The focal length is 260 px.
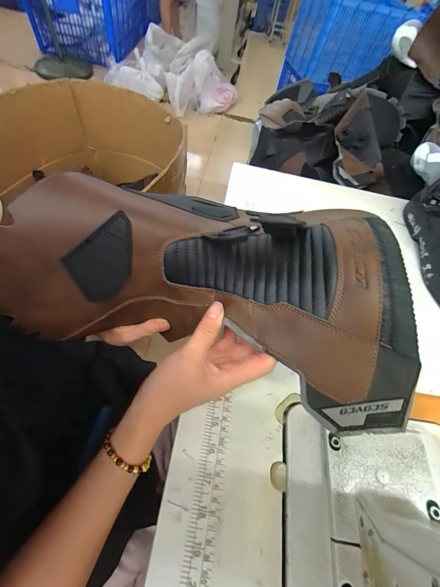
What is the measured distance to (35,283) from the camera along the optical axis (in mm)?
207

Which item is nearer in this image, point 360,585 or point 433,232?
point 360,585

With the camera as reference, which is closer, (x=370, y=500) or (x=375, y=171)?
(x=370, y=500)

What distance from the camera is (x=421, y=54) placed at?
2.248 ft

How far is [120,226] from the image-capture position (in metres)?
0.22

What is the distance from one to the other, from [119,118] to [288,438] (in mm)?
1161

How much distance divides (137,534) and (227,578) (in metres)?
0.24

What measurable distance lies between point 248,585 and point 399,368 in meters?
0.23

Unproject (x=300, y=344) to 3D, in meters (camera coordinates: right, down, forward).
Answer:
(0.068, 0.042, 0.219)

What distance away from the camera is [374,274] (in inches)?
8.04

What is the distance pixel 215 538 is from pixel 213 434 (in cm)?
8.2

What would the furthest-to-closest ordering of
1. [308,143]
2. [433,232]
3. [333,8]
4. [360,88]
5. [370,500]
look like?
[333,8], [360,88], [308,143], [433,232], [370,500]

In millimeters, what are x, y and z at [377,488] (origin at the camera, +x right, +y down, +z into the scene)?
(150, 186, 253)

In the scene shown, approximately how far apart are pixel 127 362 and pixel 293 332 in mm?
358

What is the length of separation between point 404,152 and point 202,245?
2.631ft

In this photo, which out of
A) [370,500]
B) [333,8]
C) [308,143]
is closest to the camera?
[370,500]

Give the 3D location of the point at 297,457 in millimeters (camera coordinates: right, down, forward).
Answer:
(81, 173, 278)

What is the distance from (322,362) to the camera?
21.3 cm

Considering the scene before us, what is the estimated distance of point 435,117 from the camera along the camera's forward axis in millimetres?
700

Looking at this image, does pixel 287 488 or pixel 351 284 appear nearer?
pixel 351 284

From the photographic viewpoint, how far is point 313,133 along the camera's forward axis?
645 millimetres

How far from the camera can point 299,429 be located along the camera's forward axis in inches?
11.47

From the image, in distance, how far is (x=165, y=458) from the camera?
1.457ft
